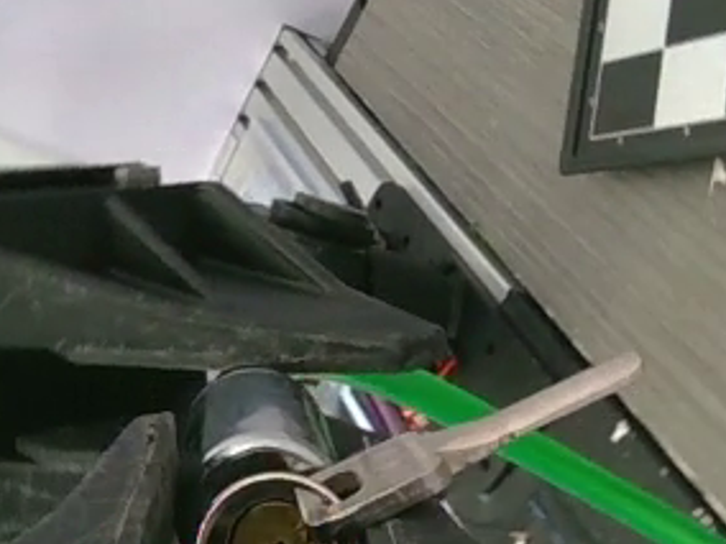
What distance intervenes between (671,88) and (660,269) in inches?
3.00

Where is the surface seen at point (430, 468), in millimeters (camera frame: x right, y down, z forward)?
(7, 21, 120)

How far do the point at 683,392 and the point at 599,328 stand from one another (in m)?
0.057

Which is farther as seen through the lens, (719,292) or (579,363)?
(579,363)

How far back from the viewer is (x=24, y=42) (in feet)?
2.425

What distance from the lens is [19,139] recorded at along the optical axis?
2.532 feet

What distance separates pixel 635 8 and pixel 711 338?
151 millimetres

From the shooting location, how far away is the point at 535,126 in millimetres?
568

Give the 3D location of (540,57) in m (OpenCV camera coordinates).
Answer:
(0.090, -0.109, 0.577)

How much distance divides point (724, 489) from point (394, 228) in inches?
9.91

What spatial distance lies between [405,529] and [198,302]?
0.093m

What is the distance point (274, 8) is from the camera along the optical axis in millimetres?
801

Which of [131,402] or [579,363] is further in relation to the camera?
[579,363]

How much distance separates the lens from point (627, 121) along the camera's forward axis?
19.25 inches

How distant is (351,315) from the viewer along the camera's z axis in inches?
7.45

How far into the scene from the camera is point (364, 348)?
7.04 inches

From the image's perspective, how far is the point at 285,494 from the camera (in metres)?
0.128

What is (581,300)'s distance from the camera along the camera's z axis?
0.515 m

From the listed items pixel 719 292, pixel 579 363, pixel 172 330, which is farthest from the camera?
pixel 579 363

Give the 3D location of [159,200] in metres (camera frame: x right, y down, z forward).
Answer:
(-0.042, -0.014, 0.225)

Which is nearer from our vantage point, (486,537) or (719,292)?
(719,292)

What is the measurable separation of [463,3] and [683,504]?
0.320m

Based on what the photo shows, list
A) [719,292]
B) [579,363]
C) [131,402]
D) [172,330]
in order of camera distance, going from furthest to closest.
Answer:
[579,363], [719,292], [131,402], [172,330]
